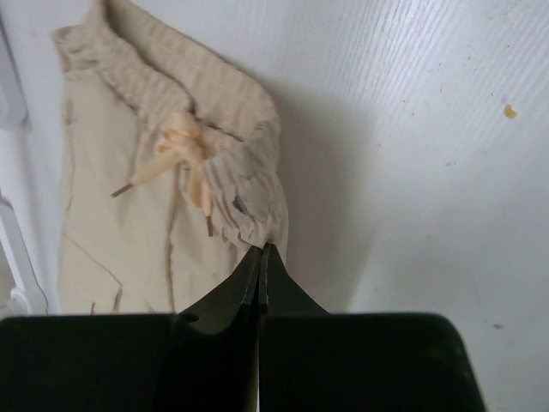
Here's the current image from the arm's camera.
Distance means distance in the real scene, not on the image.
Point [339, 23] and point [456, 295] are 7 inches apart.
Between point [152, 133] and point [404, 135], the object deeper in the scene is point [152, 133].
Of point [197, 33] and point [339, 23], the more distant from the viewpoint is point [197, 33].
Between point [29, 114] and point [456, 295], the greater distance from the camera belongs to point [29, 114].
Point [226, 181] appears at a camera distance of 7 inches.
